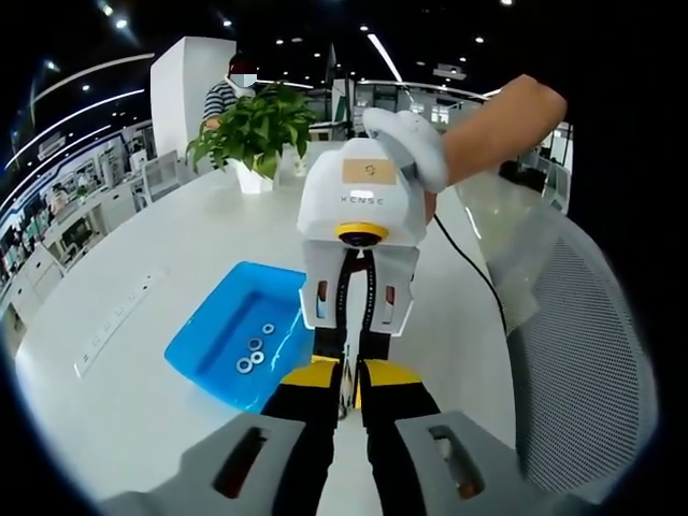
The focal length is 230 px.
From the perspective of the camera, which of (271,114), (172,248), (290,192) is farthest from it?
(290,192)

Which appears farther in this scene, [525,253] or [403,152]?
[525,253]

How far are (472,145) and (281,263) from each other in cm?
32.2

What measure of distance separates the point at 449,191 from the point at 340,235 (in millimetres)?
689

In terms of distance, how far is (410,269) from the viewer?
0.158m

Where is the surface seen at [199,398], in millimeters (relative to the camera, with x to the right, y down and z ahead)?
(-162, 151, 171)

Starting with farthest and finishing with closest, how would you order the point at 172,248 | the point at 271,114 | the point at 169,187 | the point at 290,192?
the point at 169,187, the point at 290,192, the point at 271,114, the point at 172,248

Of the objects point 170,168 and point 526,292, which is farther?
point 170,168

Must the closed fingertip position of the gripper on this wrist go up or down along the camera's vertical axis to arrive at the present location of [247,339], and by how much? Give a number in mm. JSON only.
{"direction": "down", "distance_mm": 38}

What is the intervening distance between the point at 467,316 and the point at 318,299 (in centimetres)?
21.9

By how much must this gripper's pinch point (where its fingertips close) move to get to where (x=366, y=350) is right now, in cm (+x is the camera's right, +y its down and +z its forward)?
(0.9, 0.7, 3.7)

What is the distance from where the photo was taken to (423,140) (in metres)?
0.100

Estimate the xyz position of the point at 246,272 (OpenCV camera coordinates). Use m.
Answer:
(-0.136, 0.018, 0.281)

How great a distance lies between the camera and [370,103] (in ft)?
16.781

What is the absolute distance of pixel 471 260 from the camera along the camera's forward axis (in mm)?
372

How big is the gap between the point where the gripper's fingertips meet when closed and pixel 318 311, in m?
0.055

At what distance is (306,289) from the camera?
16.3 cm

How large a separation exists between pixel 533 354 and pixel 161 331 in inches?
20.00

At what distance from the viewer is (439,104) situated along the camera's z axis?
465.2 centimetres

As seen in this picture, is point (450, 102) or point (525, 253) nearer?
point (525, 253)

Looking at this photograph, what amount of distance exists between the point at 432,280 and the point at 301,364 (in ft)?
0.744

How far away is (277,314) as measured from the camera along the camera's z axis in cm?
27.7

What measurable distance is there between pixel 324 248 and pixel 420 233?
6.8 cm

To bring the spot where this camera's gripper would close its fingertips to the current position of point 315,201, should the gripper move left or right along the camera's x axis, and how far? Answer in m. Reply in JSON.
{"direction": "left", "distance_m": 0.019}

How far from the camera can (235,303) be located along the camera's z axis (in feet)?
0.887

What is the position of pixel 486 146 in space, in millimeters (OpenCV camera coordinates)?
(140, -114, 180)

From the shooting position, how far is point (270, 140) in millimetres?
514
